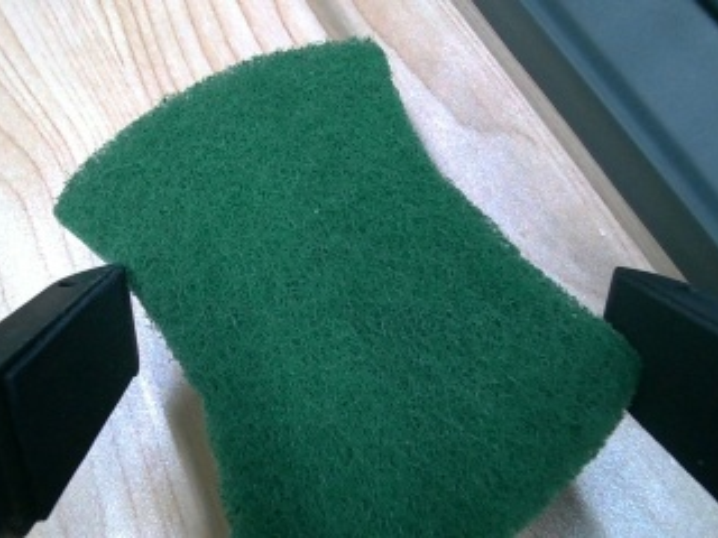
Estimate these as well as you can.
- Kindly provide the distance between the spot at pixel (70, 214) and the spot at pixel (434, 442).
[1] 0.063 meters
[2] 0.175 meters
[3] 0.125 meters
[4] 0.089 meters
- [4]
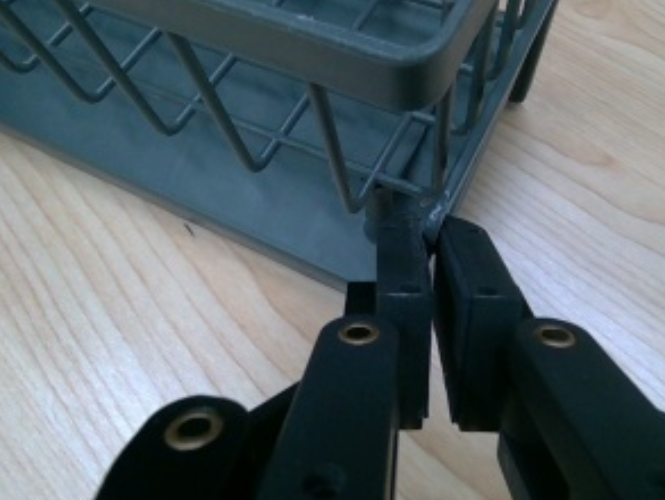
- Kindly provide the distance between the spot at pixel (32, 157) and the spot at pixel (253, 182).
[1] 0.097 meters
[2] 0.337 meters
[3] 0.181 meters
- [1]
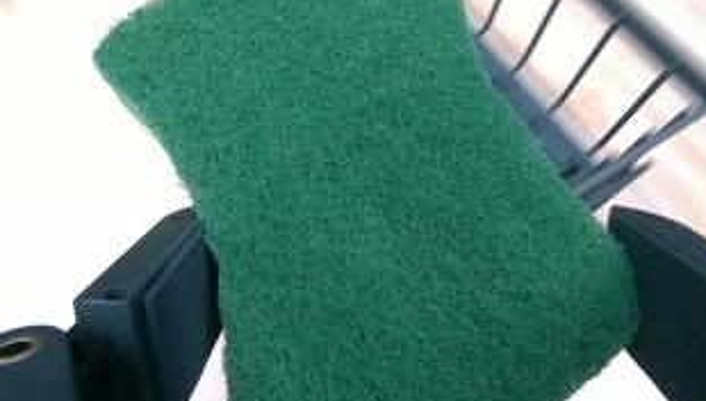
- Kindly provide the distance between the spot at pixel (190, 53) and the spot at pixel (169, 345).
[1] 0.053 meters
[2] 0.033 meters
- [1]
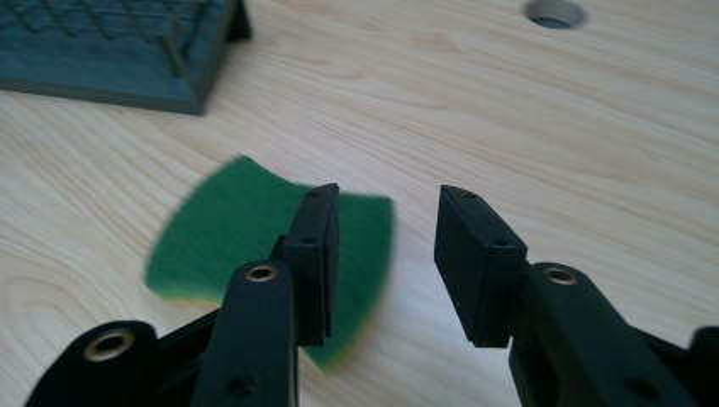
- Kindly provide the distance between the spot at pixel (243, 238) and the spot at pixel (502, 231).
[1] 0.220 meters
[2] 0.131 meters
- [2]
